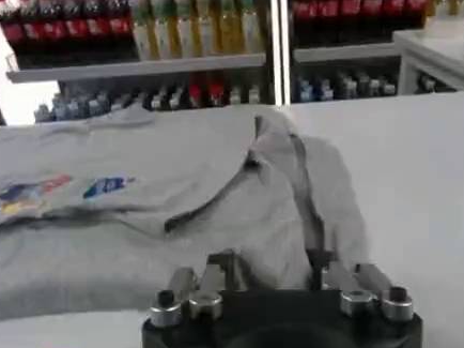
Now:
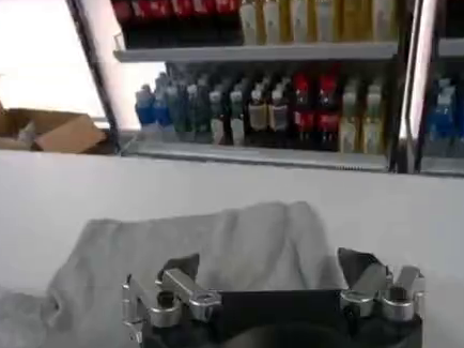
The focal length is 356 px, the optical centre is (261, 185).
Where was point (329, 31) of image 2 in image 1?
[211, 47]
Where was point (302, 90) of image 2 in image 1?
[195, 96]
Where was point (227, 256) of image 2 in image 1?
[170, 144]
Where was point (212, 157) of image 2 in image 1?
hidden
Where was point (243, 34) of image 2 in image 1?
[137, 52]
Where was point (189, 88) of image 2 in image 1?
[90, 103]
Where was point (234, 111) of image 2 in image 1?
hidden
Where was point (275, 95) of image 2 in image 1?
[172, 102]
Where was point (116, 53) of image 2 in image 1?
[8, 73]
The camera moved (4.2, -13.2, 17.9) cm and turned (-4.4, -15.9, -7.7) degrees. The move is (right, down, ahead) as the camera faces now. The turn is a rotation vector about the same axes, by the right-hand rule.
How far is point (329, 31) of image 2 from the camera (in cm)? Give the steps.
Match in image 1: (211, 47)
Lens distortion: small
Without the rotation = (211, 47) rotated by (4.4, 15.9, 7.7) degrees = (332, 14)
Parallax in y = 14 - 31 = -17 px
Pixels from centre = 14 - 185 = -171 px
Depth = (focal length * move down - pixels from centre * move ahead) / parallax = (356 * (-13.2) - (-171) * 17.9) / (-17) = (-4699.2 - (-3060.9)) / (-17) = -1638.3 / (-17) = 96.4 cm
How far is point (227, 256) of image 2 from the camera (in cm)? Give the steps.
Match in image 1: (170, 144)
Lens distortion: small
Without the rotation = (170, 144) rotated by (4.4, 15.9, 7.7) degrees = (278, 112)
Parallax in y = 112 - 256 = -144 px
Pixels from centre = 112 - 185 = -73 px
Depth = (focal length * move down - pixels from centre * move ahead) / parallax = (356 * (-13.2) - (-73) * 17.9) / (-144) = (-4699.2 - (-1306.7)) / (-144) = -3392.5 / (-144) = 23.6 cm
